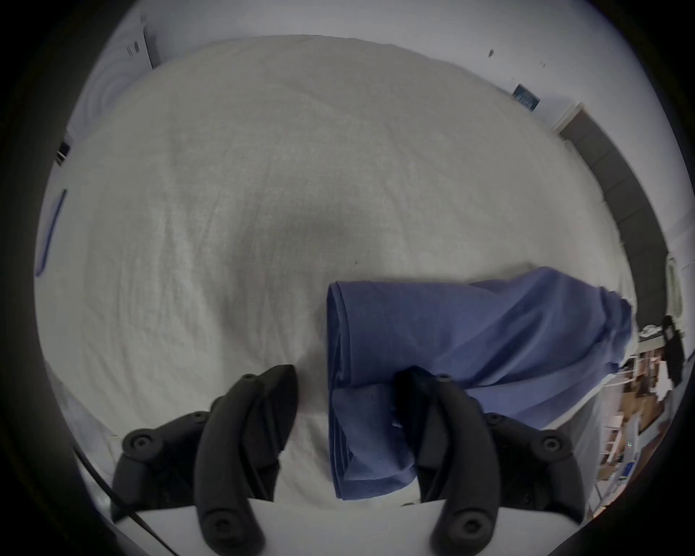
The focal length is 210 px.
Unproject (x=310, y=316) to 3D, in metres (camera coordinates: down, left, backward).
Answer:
(0.019, 0.019, -0.100)

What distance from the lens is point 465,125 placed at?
192 mm

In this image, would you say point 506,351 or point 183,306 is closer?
point 183,306

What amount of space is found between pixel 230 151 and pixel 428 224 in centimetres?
15.8

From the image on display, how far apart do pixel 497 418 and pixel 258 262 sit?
0.473 ft

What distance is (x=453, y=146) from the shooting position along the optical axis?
16.6cm

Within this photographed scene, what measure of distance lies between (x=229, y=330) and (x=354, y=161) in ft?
0.447

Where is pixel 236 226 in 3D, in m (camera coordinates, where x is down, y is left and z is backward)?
(-0.031, 0.065, -0.107)

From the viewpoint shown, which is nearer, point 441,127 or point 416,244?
point 416,244

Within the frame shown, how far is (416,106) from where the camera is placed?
181mm

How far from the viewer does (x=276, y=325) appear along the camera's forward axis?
0.096 meters

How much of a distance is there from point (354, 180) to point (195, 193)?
0.112m

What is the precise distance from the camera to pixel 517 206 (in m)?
0.163

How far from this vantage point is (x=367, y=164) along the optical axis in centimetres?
13.5

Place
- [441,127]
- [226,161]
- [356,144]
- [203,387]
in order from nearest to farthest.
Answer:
[203,387]
[226,161]
[356,144]
[441,127]

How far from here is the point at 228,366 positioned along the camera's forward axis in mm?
86

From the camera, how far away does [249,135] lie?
0.129m

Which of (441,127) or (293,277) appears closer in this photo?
(293,277)

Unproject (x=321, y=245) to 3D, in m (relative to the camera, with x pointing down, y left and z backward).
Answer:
(-0.019, 0.015, -0.112)

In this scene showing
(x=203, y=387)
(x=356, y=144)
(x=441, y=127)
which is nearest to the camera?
(x=203, y=387)

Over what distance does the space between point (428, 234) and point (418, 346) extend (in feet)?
0.242

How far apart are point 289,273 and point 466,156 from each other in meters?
0.207

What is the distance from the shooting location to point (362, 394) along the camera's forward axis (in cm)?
10.9
